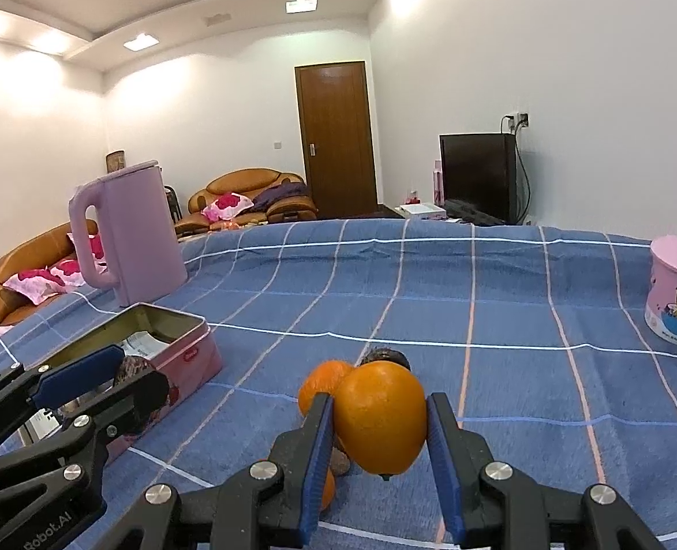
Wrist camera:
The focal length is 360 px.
- farther from viewpoint the surface at (638,208) vs the surface at (352,138): surface at (352,138)
- depth at the surface at (338,120) (meters): 4.25
- the surface at (185,253) z-depth (meters): 0.63
